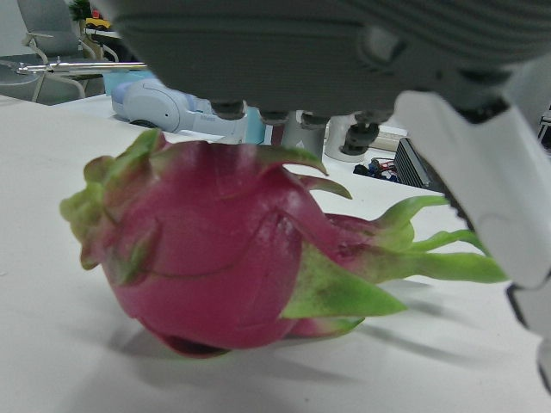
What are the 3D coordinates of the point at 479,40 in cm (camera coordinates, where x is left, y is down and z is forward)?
(-3.2, -2.6, 6.2)

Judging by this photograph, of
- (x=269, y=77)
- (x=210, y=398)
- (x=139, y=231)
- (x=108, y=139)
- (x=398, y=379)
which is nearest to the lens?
(x=269, y=77)

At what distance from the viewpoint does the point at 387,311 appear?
0.174 m

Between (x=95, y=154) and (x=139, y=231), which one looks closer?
(x=139, y=231)

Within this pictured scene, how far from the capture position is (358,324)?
245mm

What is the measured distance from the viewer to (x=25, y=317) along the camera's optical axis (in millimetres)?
216

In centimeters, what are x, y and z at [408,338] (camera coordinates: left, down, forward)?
(-8.0, 8.1, 24.1)

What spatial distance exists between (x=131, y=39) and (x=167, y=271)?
9.7cm

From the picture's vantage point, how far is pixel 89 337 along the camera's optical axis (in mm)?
209

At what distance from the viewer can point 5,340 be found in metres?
0.201

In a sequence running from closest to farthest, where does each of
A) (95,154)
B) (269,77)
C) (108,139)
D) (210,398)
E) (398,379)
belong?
(269,77) < (210,398) < (398,379) < (95,154) < (108,139)

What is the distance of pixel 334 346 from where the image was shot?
227 millimetres

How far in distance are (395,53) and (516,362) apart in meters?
0.235

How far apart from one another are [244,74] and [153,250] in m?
0.093

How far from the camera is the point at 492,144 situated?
70 mm

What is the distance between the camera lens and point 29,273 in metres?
0.247

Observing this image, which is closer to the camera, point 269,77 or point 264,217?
point 269,77

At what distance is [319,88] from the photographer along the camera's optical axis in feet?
0.288

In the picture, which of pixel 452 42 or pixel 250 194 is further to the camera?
pixel 250 194

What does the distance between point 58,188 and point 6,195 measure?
38 millimetres

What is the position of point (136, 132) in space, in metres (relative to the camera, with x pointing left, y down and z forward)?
(0.181, -0.094, 0.514)
